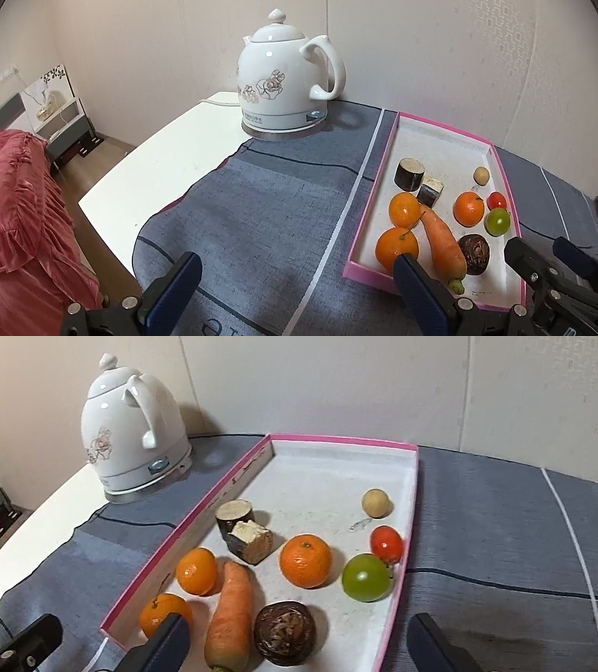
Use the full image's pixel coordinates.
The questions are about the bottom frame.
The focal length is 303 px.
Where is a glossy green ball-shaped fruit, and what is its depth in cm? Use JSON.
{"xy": [366, 578], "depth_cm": 19.2}
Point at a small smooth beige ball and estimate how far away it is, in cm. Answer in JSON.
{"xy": [376, 502], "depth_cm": 26.0}
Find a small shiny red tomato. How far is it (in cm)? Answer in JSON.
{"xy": [387, 544], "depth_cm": 21.9}
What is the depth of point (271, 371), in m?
0.365
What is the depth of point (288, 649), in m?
0.169
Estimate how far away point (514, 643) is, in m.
0.160
